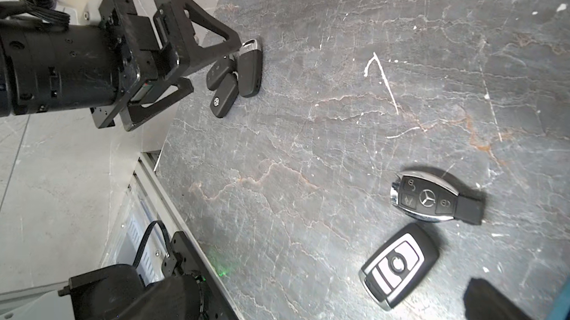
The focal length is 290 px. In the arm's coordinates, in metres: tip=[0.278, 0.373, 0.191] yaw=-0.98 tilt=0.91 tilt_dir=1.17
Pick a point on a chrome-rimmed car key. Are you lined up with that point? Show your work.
Chrome-rimmed car key: at (431, 199)
Going straight down, the gripper lands at: (454, 241)
Gap right in the image ≈ -0.010 m
Gap up in the image ≈ 0.031 m
Image right, in the arm's axes = (cos(yaw), sin(yaw)) = (cos(-0.98), sin(-0.98)) = (0.557, -0.830)
Image up, in the arm's axes = (-sin(yaw), cos(yaw)) = (0.830, 0.557)
Move = gap right · image right + gap up · image up = -0.010 · (0.557, -0.830) + 0.031 · (0.830, 0.557) = (0.020, 0.026) m
Target = tip + move = (0.278, 0.373) + (0.020, 0.026) = (0.298, 0.399) m
Distance to move = √(0.020² + 0.026²) = 0.033 m
Lined up (within 0.02 m)? 0.033 ≥ 0.02, so no
